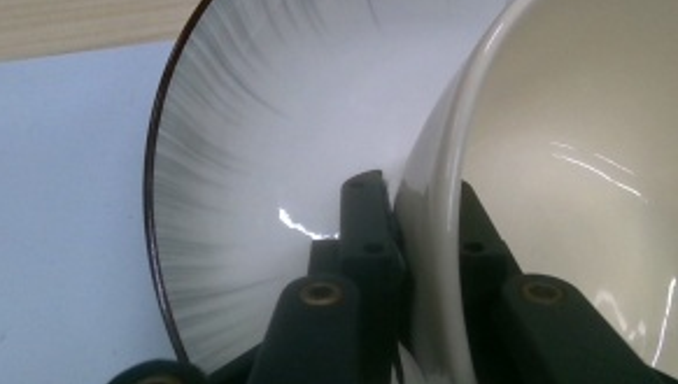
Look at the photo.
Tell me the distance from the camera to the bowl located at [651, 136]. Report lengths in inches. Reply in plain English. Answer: It's about 4.9 inches away.
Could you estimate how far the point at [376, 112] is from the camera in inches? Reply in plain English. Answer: Approximately 5.9 inches.
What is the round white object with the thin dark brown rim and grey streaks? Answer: It looks like a plate or shallow dish.
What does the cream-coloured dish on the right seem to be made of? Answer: Glazed ceramic
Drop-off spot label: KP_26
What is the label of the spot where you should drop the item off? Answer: The drop-off spot is labelled KP_26.
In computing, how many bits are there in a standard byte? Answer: Eight bits
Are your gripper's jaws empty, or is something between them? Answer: The side of a bowl is between them
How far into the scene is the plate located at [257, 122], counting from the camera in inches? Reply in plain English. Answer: The plate located at [257, 122] sits about 5.2 inches away.
